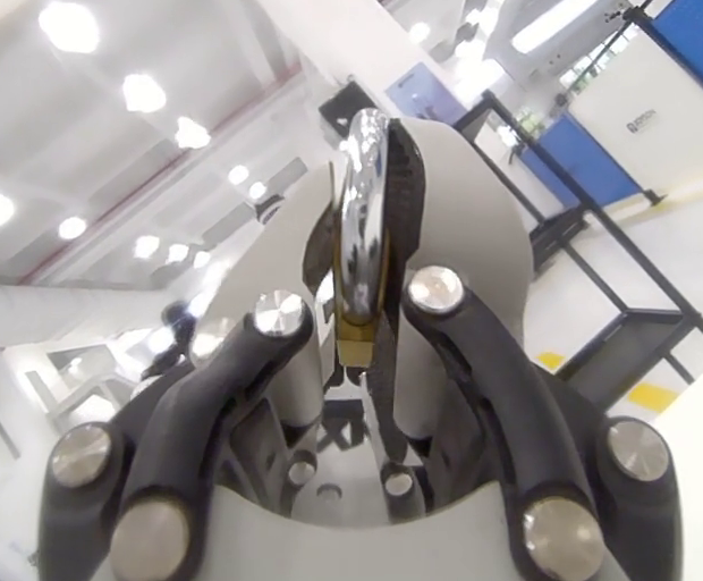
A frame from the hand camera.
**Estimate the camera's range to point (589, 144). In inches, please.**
138.6 in

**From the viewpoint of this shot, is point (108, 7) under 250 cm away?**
no

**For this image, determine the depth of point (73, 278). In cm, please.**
624.2 cm

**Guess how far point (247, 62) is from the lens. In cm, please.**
504.4 cm

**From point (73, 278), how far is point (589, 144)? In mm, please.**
5495 mm

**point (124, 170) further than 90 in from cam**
yes

